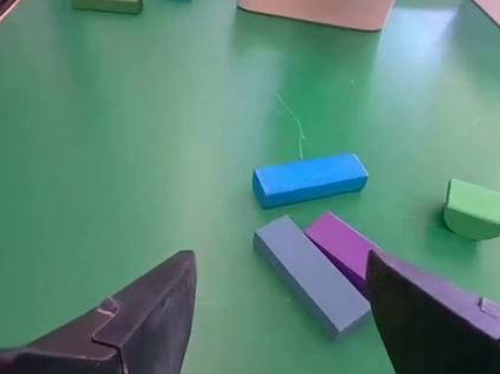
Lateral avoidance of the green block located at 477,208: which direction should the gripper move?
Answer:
left
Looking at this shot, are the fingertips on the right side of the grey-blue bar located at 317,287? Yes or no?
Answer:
no
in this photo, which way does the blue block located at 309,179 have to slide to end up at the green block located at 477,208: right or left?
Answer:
right
